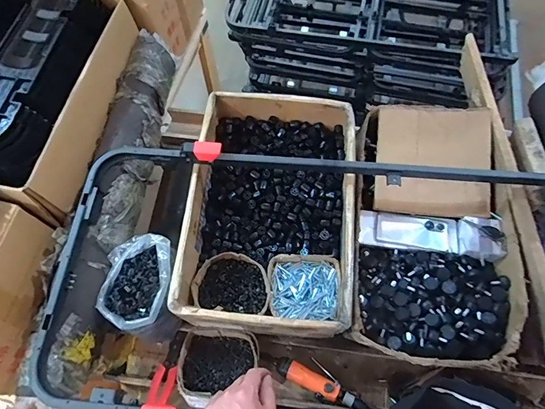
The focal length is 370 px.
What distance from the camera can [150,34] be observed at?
966 mm

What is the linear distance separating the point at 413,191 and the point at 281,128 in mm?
355

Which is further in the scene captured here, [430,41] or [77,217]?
[430,41]

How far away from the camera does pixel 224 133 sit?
943 mm

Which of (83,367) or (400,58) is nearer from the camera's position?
(83,367)

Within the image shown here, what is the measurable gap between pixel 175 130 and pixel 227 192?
1.104 ft

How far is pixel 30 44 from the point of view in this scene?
0.800m

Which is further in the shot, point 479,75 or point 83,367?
point 479,75

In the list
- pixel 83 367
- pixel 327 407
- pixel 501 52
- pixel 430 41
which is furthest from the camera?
pixel 430 41

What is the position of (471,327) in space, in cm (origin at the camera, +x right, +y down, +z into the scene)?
(39.4, 24.4, 74.1)

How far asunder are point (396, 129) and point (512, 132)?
29.5cm

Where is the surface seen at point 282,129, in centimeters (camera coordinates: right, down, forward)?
(2.4, -19.1, 94.7)

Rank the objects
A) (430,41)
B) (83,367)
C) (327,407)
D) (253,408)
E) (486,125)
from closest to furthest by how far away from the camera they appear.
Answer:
(253,408) < (83,367) < (327,407) < (486,125) < (430,41)

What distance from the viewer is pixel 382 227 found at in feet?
2.805

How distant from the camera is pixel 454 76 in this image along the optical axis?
1.348 meters

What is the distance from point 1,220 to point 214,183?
43.2 centimetres

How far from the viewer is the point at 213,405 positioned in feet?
1.858

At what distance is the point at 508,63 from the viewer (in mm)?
1314

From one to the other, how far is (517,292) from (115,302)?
2.580 ft

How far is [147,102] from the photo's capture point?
89.9cm

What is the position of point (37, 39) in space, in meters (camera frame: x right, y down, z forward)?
(-0.508, -0.357, 0.808)

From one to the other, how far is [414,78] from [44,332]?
139.5 centimetres

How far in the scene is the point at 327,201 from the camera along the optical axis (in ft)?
2.867
